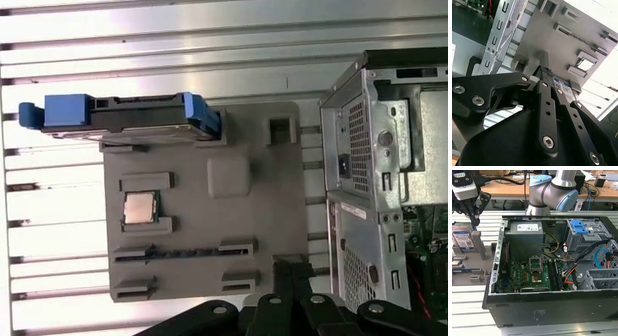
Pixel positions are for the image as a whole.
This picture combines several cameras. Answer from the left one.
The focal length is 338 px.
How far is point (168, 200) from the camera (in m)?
0.367
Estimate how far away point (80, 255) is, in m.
0.371
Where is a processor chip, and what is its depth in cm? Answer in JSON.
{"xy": [140, 206], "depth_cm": 35.7}
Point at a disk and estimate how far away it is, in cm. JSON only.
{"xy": [128, 115], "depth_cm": 22.3}
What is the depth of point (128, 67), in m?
0.382
